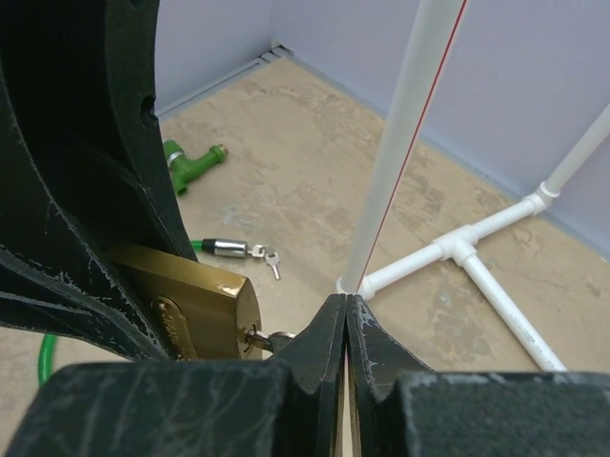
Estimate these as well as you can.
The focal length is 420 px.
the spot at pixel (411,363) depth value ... 0.082 metres
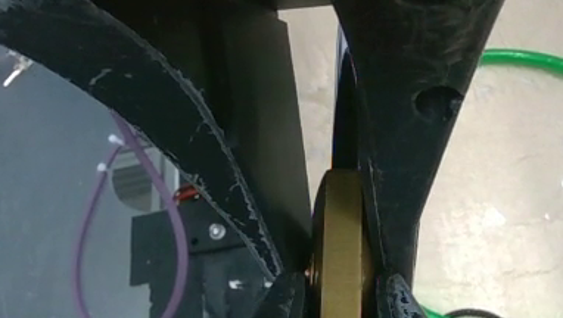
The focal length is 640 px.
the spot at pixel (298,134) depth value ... 0.158 metres
